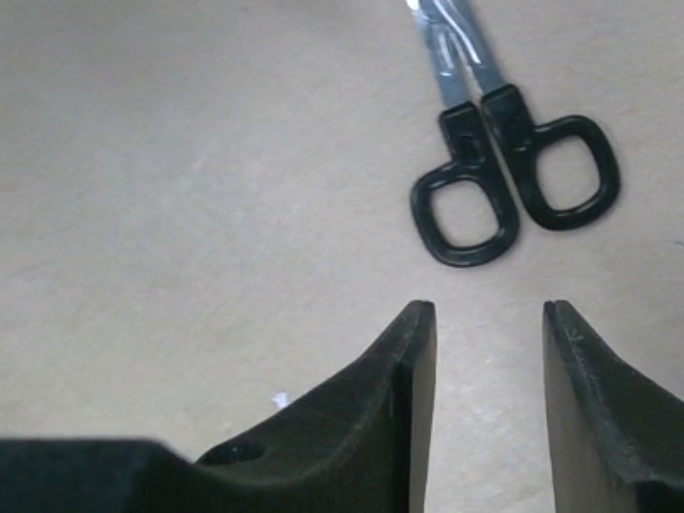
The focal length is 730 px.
1. How far does the point at (89, 118) lie from the point of view of this shot? (Unit: millimeters)
Approximately 255 millimetres.
2. Guess how far the point at (262, 341) is from the lens. (Unit: millimeters)
Approximately 251 millimetres.
3. Could you estimate how far the point at (79, 257) is from the camera? (Unit: millimeters)
Approximately 265 millimetres.
4. Depth order question: does the point at (631, 12) come after the point at (555, 321) going away from the camera? Return a boolean.
True
5. How far is the point at (39, 215) from where the picture was taken? (Unit: millimeters)
Approximately 266 millimetres.
